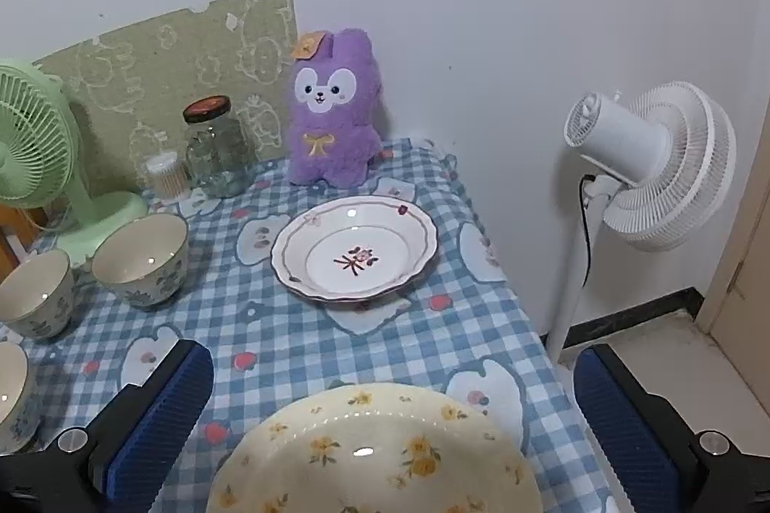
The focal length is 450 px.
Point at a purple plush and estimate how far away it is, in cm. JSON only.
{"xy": [333, 139], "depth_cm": 58.6}
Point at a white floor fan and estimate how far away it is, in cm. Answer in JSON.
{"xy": [659, 152], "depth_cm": 58.9}
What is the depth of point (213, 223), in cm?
57.9
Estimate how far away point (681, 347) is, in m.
1.11
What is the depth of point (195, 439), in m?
0.31
